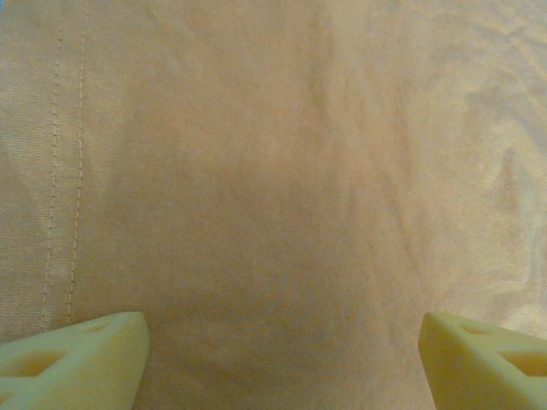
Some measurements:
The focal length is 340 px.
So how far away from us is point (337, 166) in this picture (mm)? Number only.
130
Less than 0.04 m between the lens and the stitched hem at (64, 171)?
No
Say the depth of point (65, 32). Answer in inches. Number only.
4.0
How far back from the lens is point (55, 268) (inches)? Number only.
3.6
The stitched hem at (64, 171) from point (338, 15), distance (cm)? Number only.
12.2
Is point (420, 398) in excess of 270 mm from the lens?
No
